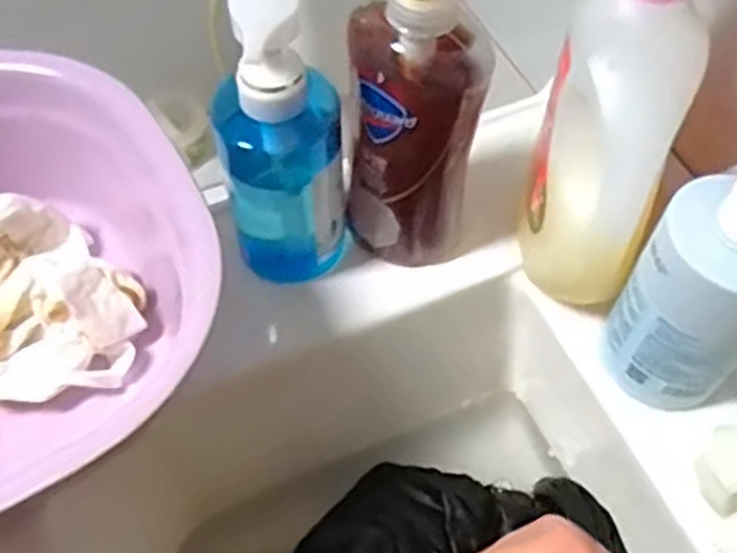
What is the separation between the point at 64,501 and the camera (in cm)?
43.9

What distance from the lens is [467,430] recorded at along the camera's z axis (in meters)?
0.576

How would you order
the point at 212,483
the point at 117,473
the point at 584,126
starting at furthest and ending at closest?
1. the point at 212,483
2. the point at 117,473
3. the point at 584,126

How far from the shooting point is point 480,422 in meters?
0.576

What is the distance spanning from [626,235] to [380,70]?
0.158 m

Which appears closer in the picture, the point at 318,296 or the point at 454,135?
the point at 454,135

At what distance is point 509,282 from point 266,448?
0.189m

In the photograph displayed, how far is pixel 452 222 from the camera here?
1.600ft

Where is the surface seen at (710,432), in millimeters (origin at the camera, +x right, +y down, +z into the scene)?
(191, 87, 440)

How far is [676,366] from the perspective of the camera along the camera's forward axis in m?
0.429

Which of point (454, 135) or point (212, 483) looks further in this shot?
point (212, 483)

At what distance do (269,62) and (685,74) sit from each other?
206 mm

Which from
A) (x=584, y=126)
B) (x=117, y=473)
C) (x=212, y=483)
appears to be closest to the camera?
(x=584, y=126)

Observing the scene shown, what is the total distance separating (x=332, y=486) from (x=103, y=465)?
16.1 cm

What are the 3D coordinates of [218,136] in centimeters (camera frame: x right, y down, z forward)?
(-8.0, -7.5, 43.3)

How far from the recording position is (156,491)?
479mm

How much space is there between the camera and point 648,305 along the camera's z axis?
1.361ft

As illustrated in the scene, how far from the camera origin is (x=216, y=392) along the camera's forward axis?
1.566 feet

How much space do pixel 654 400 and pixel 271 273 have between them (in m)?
0.249

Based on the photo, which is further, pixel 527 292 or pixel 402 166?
pixel 527 292

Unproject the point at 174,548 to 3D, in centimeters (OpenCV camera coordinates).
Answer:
(-11.9, 16.7, 49.9)

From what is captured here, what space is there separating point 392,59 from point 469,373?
235 millimetres

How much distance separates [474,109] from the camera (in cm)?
41.0
